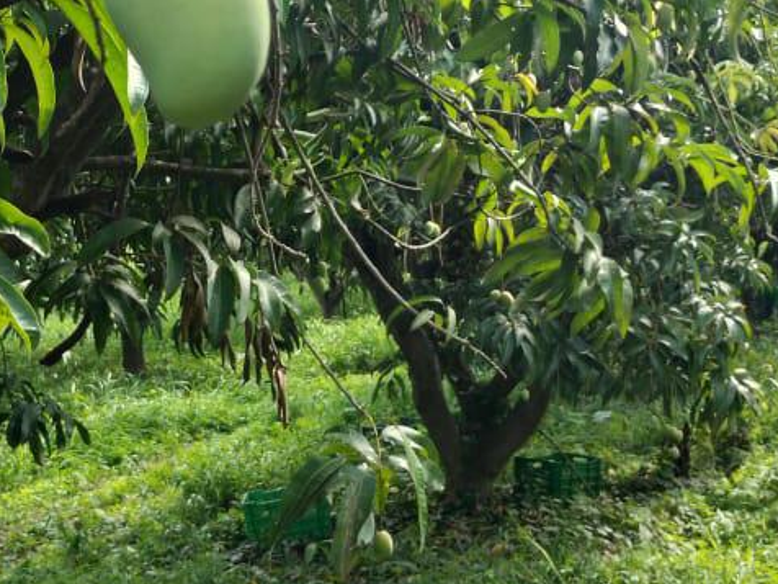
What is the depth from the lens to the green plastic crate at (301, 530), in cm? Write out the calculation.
Opposite edges: (241, 514), (333, 517)
Real size across the line of sight ≈ 36.2 cm
Size in pixels = √((333 - 241)² + (517 - 514)²) = 92 px
Focal length ≈ 1280 px
Depth = focal length · real size / size in pixels = 1280 · 36.2 / 92 = 503.7 cm
